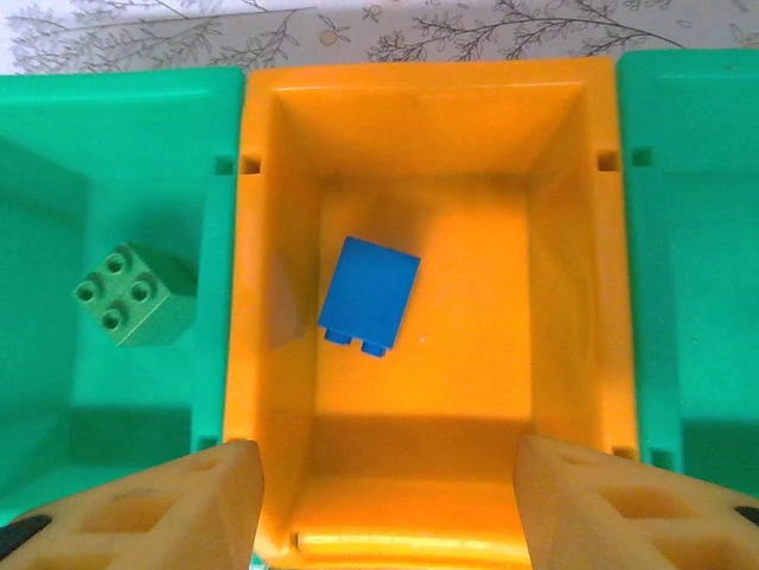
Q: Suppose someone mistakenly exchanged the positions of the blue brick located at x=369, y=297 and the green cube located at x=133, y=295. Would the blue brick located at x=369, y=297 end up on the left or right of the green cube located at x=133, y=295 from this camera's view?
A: Left
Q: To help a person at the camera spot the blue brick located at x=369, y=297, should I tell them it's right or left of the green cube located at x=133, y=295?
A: Right
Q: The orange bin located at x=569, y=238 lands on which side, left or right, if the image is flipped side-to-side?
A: Left
